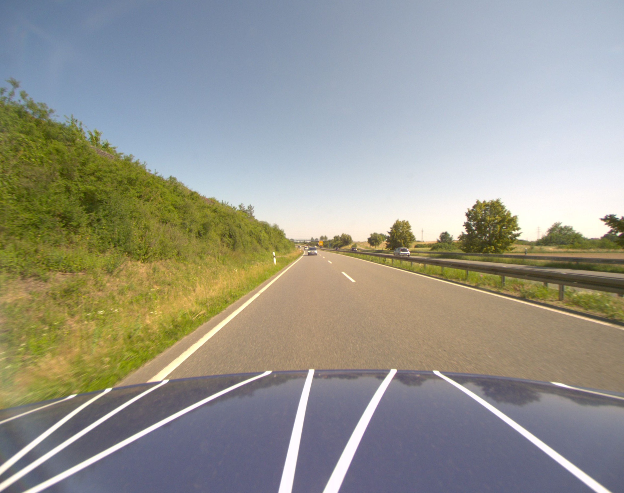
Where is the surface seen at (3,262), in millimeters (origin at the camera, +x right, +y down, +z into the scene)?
(-6877, 352, 5425)

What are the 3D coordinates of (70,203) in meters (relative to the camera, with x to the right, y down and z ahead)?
(-7.78, -1.38, 7.84)

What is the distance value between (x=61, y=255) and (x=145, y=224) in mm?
4958

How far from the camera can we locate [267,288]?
10.0 meters

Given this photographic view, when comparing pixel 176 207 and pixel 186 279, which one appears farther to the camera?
pixel 176 207

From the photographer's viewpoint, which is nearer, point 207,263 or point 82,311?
point 82,311

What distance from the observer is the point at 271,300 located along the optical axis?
7772mm

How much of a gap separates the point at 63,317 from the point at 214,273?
333 inches

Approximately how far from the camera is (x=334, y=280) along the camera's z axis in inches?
456

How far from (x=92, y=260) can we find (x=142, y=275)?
1723mm

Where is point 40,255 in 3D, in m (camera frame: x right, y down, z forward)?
(-6.85, 0.22, 6.14)

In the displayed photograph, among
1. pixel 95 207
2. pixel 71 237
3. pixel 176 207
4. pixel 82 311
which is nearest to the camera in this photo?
pixel 82 311

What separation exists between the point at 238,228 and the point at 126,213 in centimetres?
1341

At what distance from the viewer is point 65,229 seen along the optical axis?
774 centimetres

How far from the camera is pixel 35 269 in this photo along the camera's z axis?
6.09 meters

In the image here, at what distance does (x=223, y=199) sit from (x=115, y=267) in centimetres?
4695

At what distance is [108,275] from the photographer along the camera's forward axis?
296 inches

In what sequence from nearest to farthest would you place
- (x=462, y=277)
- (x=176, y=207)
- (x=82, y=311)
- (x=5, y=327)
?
(x=5, y=327) < (x=82, y=311) < (x=462, y=277) < (x=176, y=207)

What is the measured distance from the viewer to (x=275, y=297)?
814 centimetres

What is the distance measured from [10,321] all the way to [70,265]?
102 inches

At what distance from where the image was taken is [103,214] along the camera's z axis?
9016 millimetres

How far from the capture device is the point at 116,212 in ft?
30.5

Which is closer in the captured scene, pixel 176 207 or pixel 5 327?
pixel 5 327
